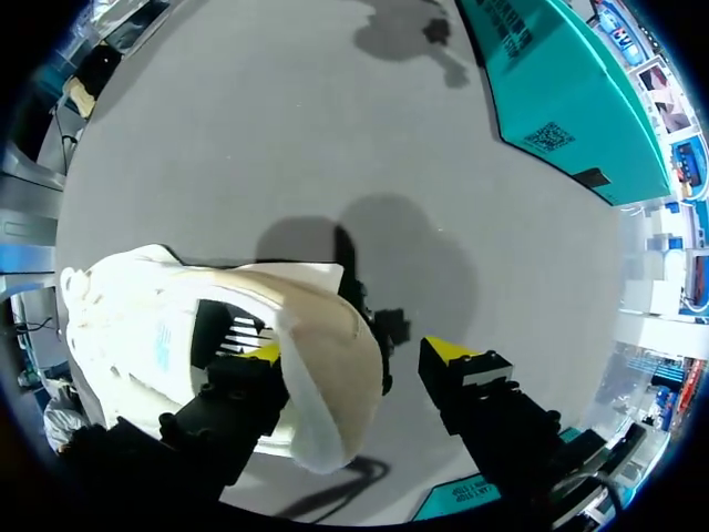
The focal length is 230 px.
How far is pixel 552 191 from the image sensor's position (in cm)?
18.9

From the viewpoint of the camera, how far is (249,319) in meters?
0.119

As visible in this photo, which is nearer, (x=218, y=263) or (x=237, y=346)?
(x=237, y=346)

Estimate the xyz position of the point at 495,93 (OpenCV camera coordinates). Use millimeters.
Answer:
(145, -173, 175)

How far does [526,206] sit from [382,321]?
17.5cm

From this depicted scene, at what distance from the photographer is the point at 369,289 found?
16.5 centimetres

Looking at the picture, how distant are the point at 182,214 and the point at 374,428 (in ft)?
0.797

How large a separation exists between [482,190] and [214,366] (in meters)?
0.215

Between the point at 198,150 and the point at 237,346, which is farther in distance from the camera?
the point at 198,150

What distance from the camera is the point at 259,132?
16.0 cm

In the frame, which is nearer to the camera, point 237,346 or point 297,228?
point 237,346

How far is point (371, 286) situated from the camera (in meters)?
0.166

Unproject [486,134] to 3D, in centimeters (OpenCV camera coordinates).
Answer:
(12.2, -11.6, 18.1)

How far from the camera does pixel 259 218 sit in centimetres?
15.9

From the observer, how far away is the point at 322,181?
0.538 feet

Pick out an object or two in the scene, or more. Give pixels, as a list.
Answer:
- shoe (145, 321)

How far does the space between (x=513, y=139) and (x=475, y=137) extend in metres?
0.042

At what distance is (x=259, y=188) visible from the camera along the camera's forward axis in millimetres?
159
